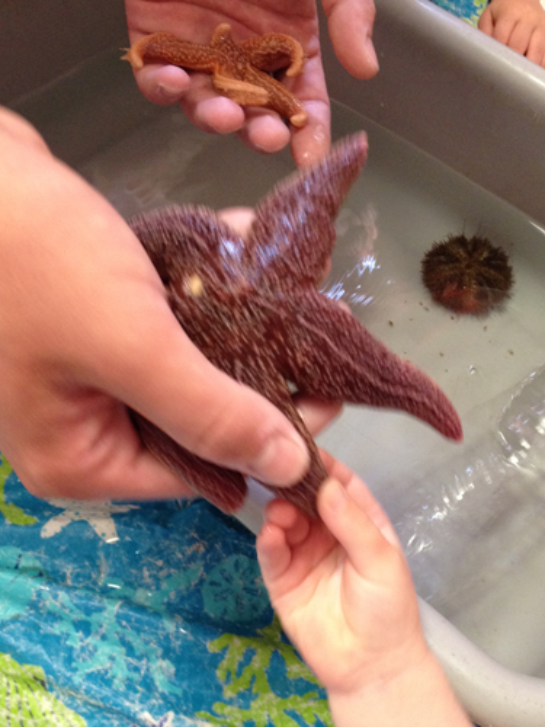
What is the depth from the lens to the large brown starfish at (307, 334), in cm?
37.8
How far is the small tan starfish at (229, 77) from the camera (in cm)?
47.7
